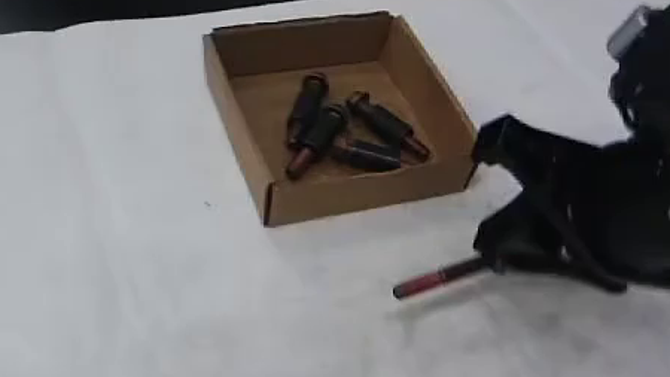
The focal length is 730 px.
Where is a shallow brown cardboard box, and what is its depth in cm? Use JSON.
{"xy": [369, 52], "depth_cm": 58.3}
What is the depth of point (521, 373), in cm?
42.8
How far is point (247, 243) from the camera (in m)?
0.458
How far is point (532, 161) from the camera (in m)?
0.331
